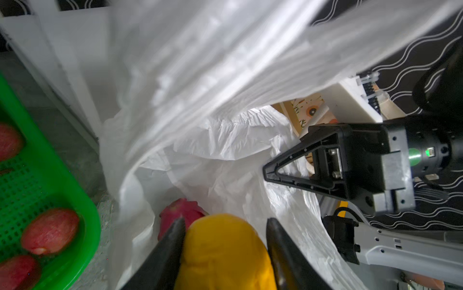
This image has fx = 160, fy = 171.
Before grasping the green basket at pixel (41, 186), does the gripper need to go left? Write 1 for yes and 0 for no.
1
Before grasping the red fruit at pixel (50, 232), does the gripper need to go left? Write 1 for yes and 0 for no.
1
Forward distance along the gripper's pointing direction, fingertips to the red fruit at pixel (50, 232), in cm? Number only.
8.7
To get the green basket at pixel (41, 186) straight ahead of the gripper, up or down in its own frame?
down
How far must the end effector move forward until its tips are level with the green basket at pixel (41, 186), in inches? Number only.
6.1
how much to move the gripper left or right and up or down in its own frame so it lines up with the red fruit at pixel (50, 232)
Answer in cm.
24.4 to the left, then 12.6 down
